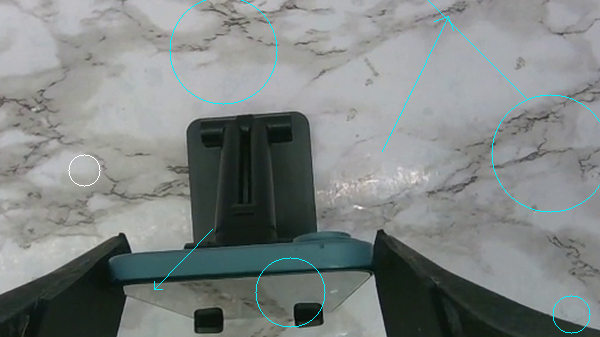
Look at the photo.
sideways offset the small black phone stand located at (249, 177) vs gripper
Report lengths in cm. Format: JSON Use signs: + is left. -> {"left_cm": 0.3}
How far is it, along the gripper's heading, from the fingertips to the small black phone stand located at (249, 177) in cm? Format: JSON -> {"estimate_cm": 6.0}
